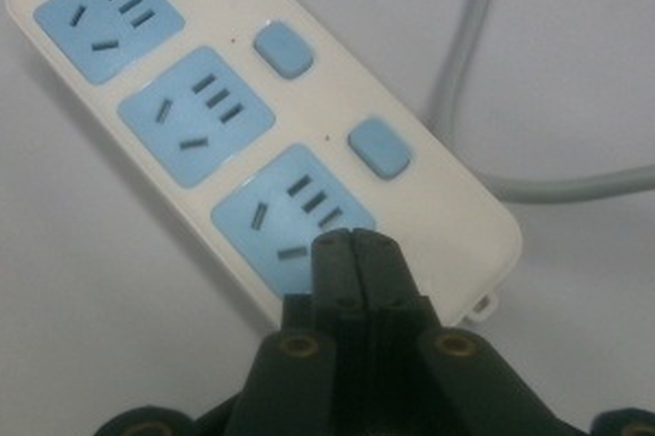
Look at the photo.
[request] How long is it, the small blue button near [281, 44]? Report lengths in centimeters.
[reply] 1.9 centimeters
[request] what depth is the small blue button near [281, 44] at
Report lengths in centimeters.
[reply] 14.4 centimeters
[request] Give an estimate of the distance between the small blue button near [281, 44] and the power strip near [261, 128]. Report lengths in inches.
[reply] 1.1 inches
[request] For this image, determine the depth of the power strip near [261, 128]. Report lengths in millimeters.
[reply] 138 millimeters
